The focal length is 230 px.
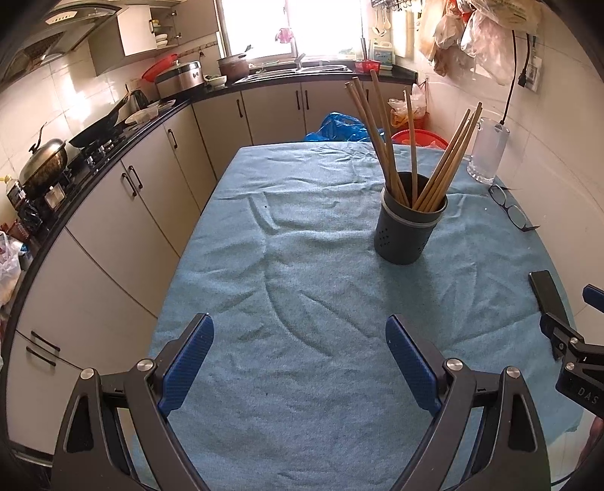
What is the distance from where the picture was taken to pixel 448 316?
0.790ft

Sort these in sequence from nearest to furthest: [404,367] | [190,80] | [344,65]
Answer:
1. [404,367]
2. [190,80]
3. [344,65]

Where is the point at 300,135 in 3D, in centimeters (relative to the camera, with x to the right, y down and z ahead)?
(-0.1, -75.1, 137.1)

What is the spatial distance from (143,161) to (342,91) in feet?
3.753

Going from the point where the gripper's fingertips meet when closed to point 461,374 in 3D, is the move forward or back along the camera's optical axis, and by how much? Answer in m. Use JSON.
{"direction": "back", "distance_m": 0.070}

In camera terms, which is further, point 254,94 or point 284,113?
point 284,113

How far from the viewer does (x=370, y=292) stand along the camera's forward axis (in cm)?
27.6

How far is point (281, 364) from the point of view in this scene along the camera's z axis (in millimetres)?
229

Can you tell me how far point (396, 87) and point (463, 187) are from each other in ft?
3.559

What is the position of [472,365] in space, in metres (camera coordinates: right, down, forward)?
(0.204, 0.134, 0.195)

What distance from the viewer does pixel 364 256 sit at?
1.022 feet

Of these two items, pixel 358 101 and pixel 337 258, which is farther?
pixel 337 258

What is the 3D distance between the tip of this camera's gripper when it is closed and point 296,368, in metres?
0.129

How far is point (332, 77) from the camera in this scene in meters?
1.053

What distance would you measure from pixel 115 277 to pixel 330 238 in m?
0.872

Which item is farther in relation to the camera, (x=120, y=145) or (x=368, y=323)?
(x=120, y=145)

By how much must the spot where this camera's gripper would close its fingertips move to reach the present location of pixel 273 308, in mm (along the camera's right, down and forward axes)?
(-32, 34, 143)

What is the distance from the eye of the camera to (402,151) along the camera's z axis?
0.499 meters

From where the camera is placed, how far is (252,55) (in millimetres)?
1360

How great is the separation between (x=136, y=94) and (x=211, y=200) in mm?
1518

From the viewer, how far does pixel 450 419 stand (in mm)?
43

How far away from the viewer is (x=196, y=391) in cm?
20.7

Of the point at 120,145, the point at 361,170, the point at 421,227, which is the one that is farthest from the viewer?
the point at 120,145

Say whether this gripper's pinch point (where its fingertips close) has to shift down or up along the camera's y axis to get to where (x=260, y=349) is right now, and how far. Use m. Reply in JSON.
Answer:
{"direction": "down", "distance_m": 0.074}

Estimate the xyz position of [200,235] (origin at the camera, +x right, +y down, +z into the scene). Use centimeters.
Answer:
(-16.6, -2.7, 36.2)

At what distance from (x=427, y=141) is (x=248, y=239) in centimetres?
89.7

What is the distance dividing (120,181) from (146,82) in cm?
118.1
